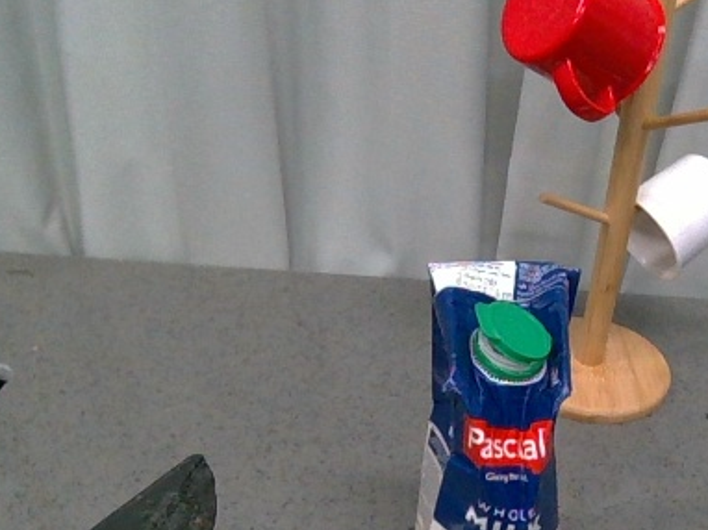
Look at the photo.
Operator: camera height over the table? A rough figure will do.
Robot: 0.35 m
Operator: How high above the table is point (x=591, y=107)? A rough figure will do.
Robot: 0.23 m
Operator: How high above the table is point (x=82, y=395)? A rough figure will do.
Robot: 0.00 m
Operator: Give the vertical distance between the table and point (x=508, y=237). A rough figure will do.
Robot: 0.06 m
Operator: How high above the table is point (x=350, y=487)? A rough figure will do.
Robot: 0.00 m
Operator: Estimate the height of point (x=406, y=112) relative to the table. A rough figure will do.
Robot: 0.16 m
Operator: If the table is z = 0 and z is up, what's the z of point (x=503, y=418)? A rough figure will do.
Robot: 0.17 m
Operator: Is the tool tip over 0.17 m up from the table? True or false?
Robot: True
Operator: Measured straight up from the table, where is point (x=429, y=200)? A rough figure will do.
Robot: 0.08 m
